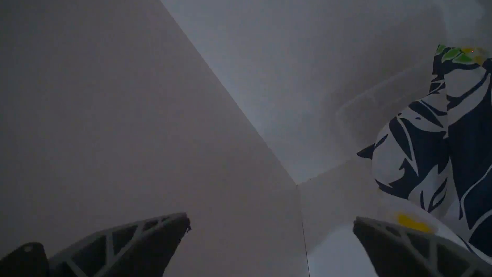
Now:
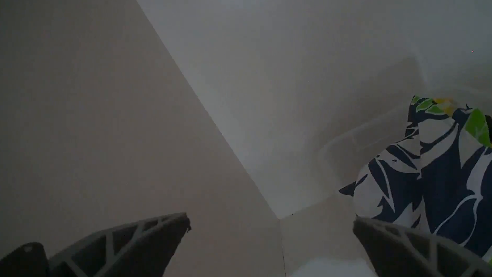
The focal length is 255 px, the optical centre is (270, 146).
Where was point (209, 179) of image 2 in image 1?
[221, 148]
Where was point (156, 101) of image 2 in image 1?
[159, 70]
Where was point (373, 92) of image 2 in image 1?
[394, 46]
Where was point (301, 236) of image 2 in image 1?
[320, 201]
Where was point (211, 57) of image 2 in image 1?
[215, 19]
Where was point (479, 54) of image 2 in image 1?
out of view
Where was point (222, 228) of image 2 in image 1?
[237, 197]
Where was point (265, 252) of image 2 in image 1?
[284, 219]
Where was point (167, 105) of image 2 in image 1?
[171, 73]
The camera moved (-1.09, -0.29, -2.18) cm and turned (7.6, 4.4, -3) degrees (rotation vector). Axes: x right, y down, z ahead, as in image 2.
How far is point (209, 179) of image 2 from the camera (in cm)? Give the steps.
Match in image 1: (221, 148)
Lens distortion: small
With the camera's turn undone = (221, 148) rotated by (-7.6, -4.4, 3) degrees = (199, 179)
Shift in x = 199 - 209 = -10 px
Pixels from centre = 199 - 270 = -71 px
Depth = (focal length * move right - pixels from centre * move ahead) / shift = (255 * (-1.09) - (-71) * (-2.18)) / (-10) = (-277.95 - 154.78) / (-10) = -432.73 / (-10) = 43.3 cm
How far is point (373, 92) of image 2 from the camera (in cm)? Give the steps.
Match in image 1: (394, 46)
Lens distortion: small
With the camera's turn undone = (394, 46) rotated by (-7.6, -4.4, 3) degrees = (370, 91)
Shift in x = 370 - 373 = -3 px, too small to triangulate
Depth: about 58.3 cm
